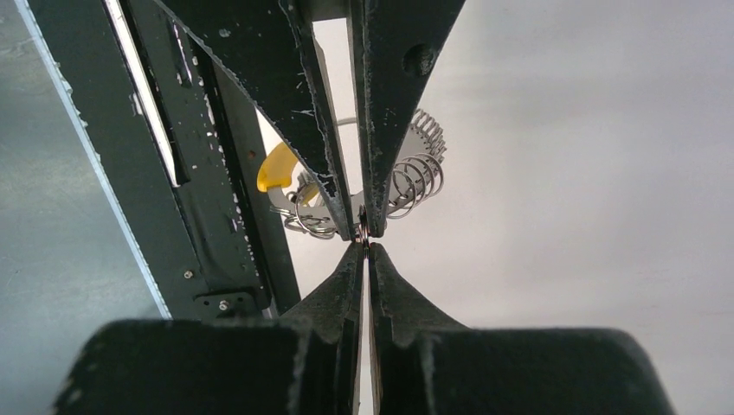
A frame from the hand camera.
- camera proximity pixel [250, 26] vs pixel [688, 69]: Pixel [250, 26]
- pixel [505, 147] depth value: 37 cm
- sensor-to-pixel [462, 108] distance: 35 cm
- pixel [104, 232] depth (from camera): 39 cm
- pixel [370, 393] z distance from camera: 7 cm
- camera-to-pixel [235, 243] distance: 40 cm
